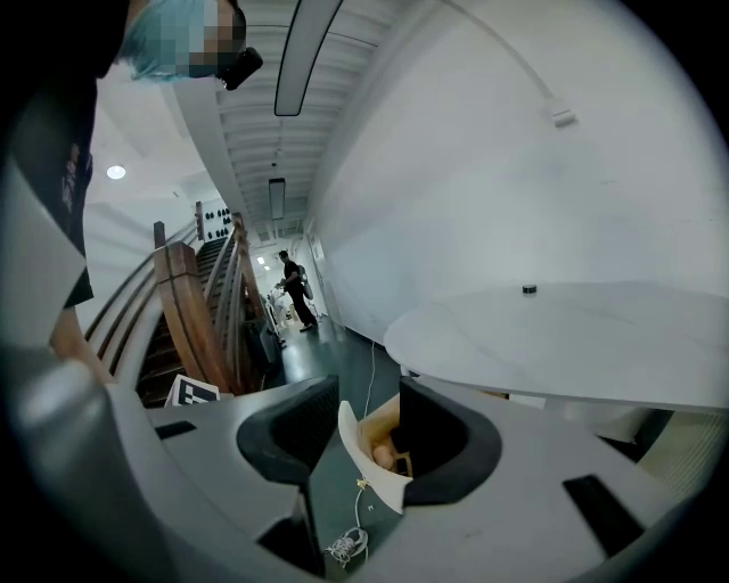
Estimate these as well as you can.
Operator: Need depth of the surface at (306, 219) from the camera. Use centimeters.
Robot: 327.9 centimeters.
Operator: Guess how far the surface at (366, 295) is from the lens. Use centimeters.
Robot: 185.5 centimeters.
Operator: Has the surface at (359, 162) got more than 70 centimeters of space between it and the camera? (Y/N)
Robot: Y.
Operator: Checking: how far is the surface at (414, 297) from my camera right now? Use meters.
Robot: 1.175 meters.
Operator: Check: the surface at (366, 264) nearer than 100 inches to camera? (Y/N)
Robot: Y.
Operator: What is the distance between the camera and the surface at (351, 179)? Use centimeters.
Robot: 143.9 centimeters.
